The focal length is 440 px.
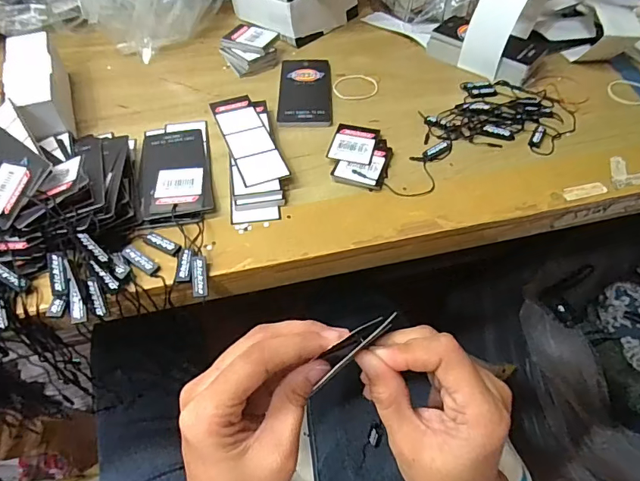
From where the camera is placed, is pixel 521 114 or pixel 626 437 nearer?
pixel 521 114

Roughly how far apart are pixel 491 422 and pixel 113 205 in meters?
0.265

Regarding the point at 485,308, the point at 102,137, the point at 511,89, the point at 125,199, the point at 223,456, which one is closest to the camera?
the point at 223,456

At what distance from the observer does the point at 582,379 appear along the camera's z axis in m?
0.738

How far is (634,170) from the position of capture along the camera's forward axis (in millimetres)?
371

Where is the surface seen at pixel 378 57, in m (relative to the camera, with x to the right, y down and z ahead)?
(0.063, -0.198, 0.481)

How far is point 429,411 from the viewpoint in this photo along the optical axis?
0.219 metres

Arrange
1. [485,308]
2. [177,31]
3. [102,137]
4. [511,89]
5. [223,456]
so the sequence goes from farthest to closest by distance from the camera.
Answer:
[485,308] > [177,31] > [511,89] > [102,137] > [223,456]

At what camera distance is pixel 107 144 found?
1.213 ft

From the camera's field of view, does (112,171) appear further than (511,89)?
No

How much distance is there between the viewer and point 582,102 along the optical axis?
428 mm

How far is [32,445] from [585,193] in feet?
3.248

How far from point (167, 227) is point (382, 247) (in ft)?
0.518

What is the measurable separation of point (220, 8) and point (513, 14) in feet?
1.072

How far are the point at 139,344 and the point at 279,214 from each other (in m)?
0.229

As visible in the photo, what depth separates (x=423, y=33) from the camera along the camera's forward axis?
19.79 inches

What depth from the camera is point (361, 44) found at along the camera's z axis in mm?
502

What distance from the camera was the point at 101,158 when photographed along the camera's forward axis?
34.7 cm

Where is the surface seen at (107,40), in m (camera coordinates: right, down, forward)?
(-0.235, -0.221, 0.495)

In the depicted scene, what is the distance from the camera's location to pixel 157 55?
481 mm

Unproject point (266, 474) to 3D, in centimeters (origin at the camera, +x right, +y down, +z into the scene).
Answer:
(-2.3, 10.2, 19.5)

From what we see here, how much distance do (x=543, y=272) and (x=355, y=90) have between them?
2.035 feet
